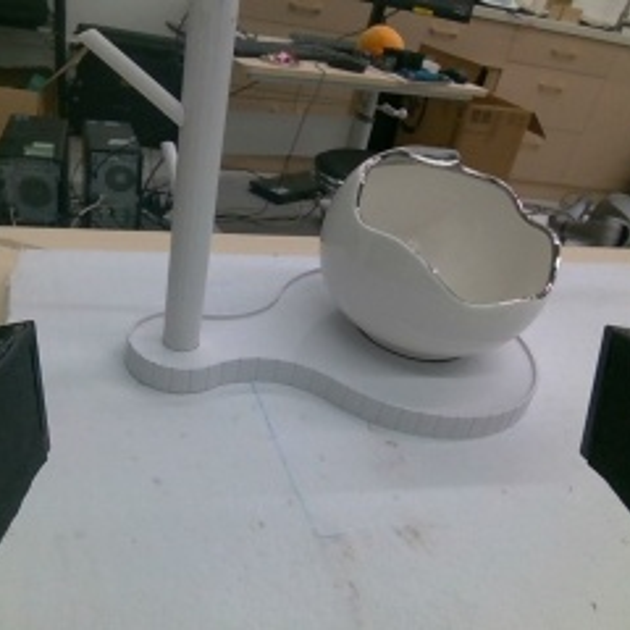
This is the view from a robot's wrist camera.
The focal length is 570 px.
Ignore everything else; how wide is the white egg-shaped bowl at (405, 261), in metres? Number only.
0.124
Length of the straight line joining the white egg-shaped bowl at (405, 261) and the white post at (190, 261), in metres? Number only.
0.107
